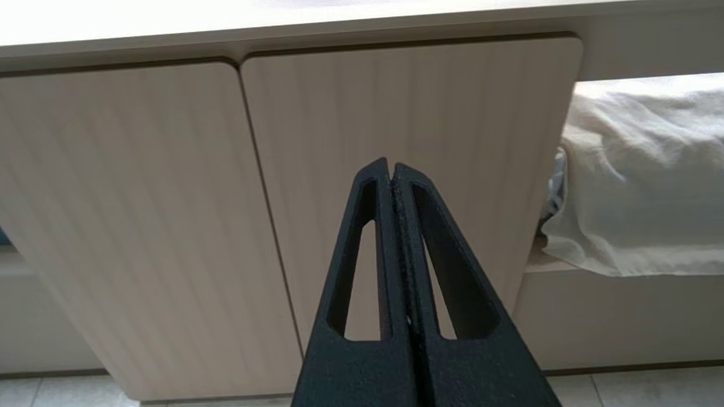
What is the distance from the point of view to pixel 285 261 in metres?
0.858

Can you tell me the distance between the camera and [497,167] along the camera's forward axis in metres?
0.740

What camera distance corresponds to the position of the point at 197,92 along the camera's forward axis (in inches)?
24.82

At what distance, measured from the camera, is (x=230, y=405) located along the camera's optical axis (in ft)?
3.913

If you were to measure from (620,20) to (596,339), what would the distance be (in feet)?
2.370

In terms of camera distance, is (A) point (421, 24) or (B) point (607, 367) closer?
(A) point (421, 24)

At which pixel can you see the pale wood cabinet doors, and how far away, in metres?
(278, 212), 0.779 metres

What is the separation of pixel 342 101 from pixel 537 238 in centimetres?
49.3

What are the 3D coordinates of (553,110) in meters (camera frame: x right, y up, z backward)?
(0.241, 0.117, -0.678)

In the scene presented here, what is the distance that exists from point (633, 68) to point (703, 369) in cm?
89.5

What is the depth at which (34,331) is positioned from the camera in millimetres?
1124

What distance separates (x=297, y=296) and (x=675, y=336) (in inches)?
31.17

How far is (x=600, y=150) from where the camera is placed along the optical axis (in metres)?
0.910

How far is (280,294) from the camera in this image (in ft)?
3.010

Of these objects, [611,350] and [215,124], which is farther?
[611,350]

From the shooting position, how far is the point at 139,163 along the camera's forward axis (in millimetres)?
700

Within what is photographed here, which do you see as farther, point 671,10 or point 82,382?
point 82,382

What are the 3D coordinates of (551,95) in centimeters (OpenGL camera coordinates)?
(23.3, 13.3, -66.1)
